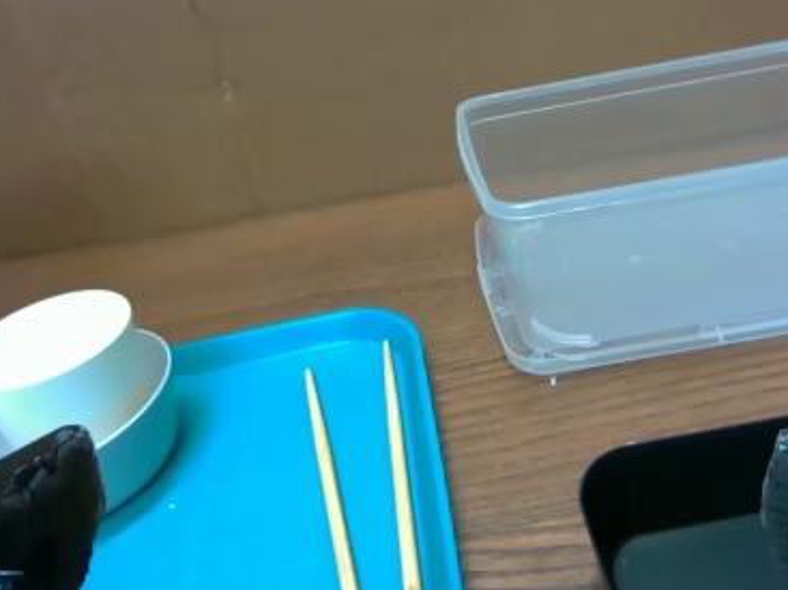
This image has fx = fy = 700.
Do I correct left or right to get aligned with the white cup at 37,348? Left, no doubt.
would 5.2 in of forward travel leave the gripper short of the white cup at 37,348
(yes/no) yes
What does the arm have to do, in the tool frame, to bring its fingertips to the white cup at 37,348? It's 7.8 in left, 5.4 in down and 8.4 in forward in the gripper's frame.
